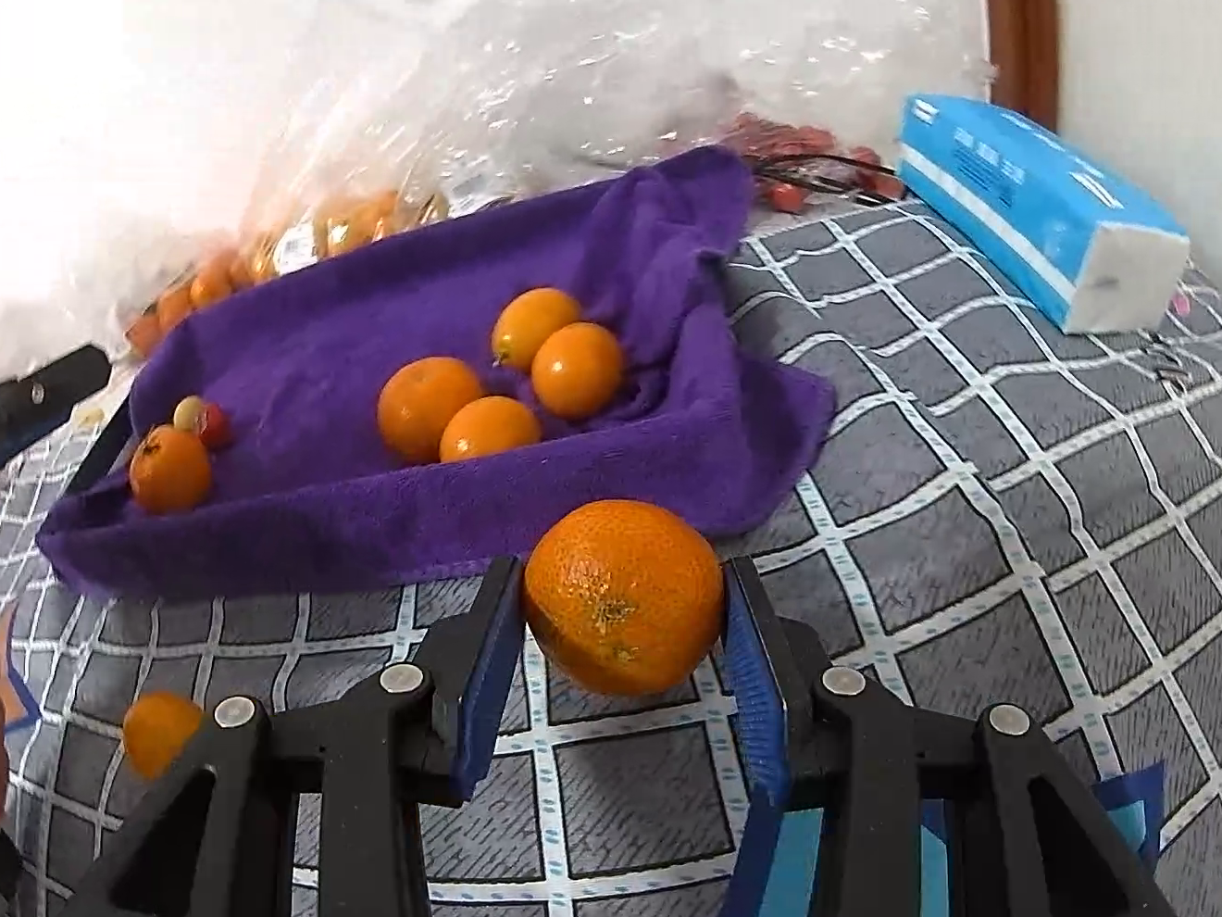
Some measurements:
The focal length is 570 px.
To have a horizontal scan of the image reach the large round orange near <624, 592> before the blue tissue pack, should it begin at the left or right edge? left
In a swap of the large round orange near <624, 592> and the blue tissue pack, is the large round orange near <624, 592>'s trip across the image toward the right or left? right
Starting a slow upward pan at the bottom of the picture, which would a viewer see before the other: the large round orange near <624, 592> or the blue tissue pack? the large round orange
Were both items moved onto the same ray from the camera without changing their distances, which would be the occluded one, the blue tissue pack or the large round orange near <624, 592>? the blue tissue pack
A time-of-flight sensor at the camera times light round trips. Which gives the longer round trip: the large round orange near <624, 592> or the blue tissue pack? the blue tissue pack
